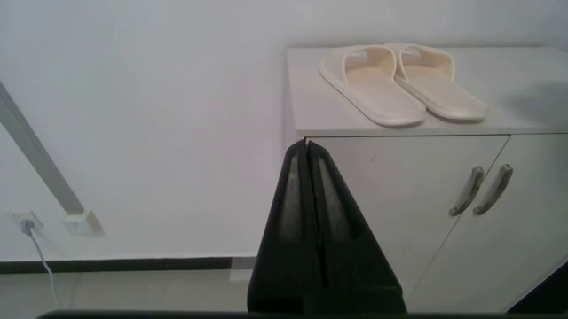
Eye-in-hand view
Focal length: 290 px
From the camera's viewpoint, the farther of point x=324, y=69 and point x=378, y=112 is point x=324, y=69.
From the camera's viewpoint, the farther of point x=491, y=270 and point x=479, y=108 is point x=491, y=270.
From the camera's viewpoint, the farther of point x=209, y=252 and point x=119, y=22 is point x=209, y=252.
